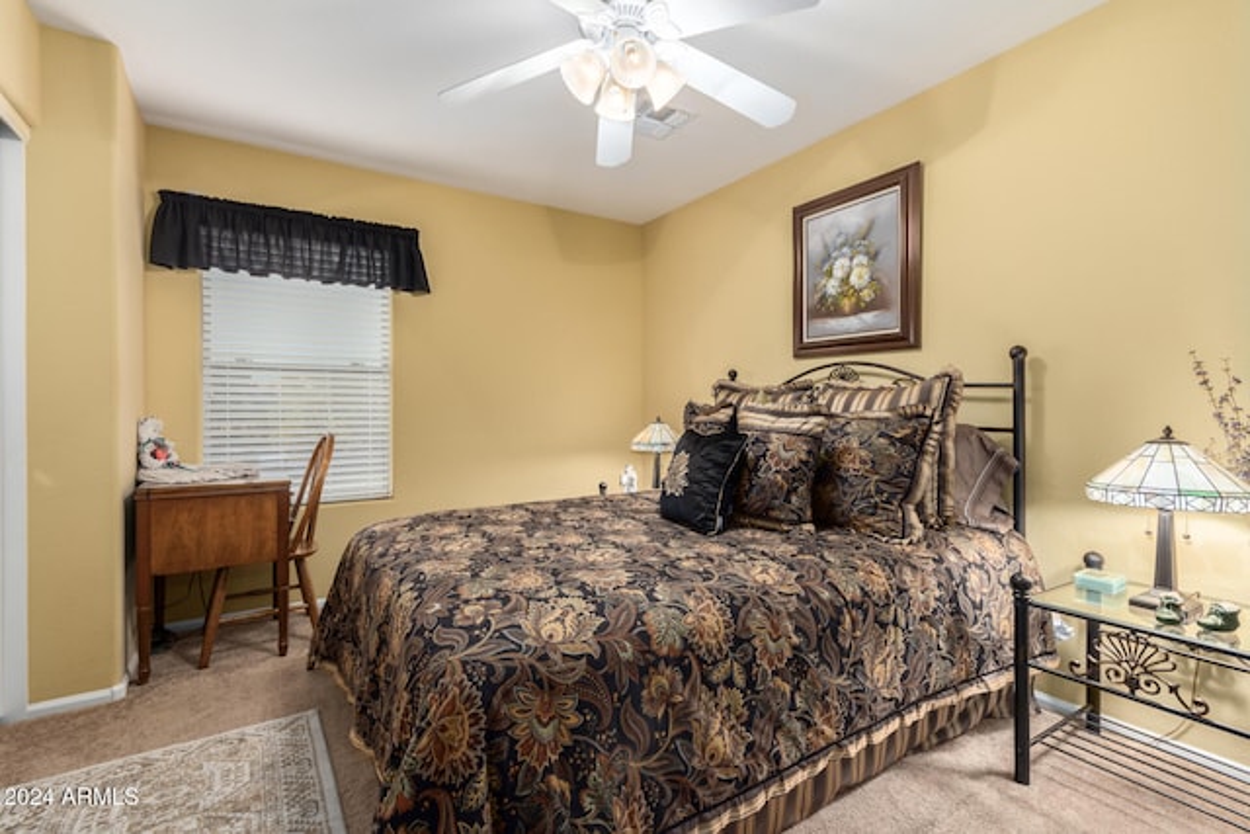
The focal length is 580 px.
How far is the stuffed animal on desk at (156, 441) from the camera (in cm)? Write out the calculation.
Edge pixels: (153, 416), (153, 468)
Real span ≈ 24.4 cm
Span in the image = 468 - 416 = 52 px
Depth = focal length * real span / span in the image = 580 * 24.4 / 52 = 272.2 cm
